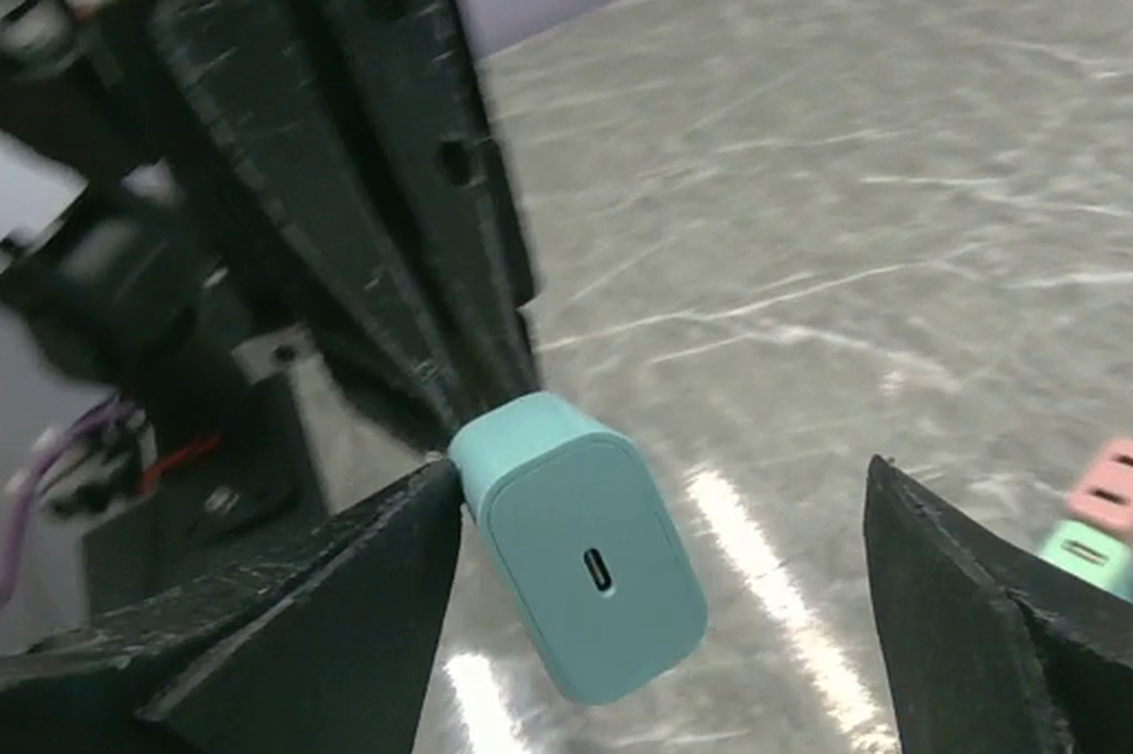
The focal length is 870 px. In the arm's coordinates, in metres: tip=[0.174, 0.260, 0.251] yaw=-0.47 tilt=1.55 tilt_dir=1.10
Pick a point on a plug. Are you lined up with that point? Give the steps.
Plug: pixel (585, 556)
Where the gripper would land if it went straight down: (657, 482)
Offset right in the picture ~ -0.010 m
Offset up in the picture ~ -0.016 m
Picture right, in the arm's axes = (cos(yaw), sin(yaw)) = (cos(-0.47), sin(-0.47)) = (0.892, -0.453)
Picture up, in the arm's axes = (-sin(yaw), cos(yaw)) = (0.453, 0.892)
Move = offset right * picture right + offset up * picture up = -0.010 * (0.892, -0.453) + (-0.016) * (0.453, 0.892) = (-0.016, -0.010) m
Target = tip + move = (0.174, 0.260) + (-0.016, -0.010) = (0.158, 0.250) m
Length of the move = sqrt((-0.016)**2 + (-0.010)**2) = 0.019 m
Lined up (within 0.02 m)? 0.019 < 0.02, so yes
